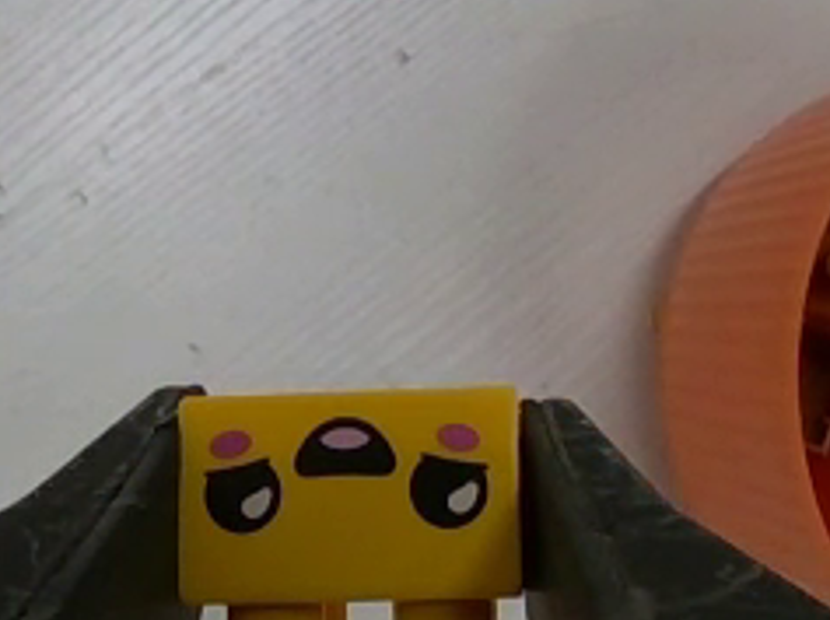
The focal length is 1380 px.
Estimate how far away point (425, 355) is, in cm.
33.8
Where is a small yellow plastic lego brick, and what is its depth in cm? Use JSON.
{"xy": [327, 499], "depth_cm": 12.7}
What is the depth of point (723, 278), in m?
0.292
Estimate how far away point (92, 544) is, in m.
0.099
